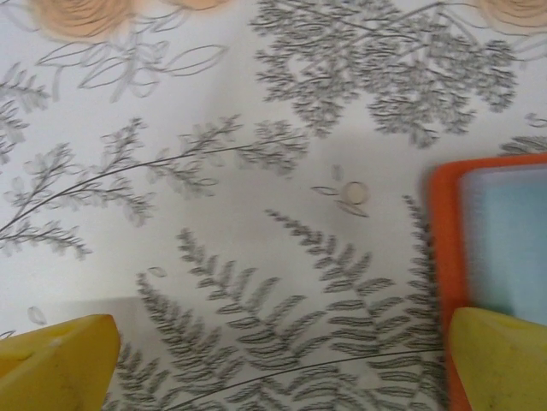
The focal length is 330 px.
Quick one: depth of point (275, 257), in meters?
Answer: 0.106
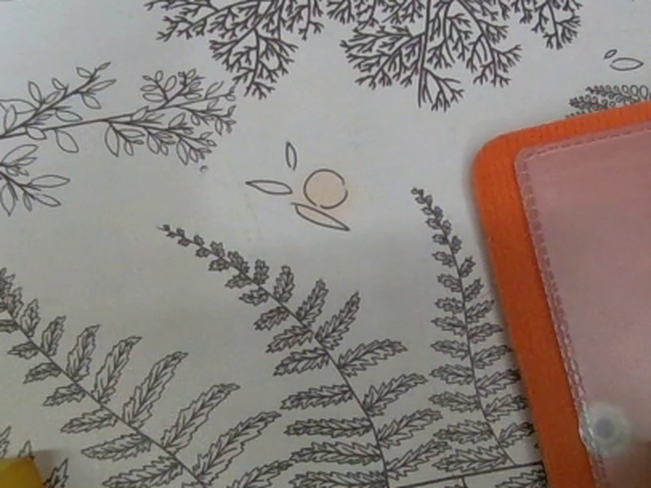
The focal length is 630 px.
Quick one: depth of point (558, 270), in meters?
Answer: 0.103
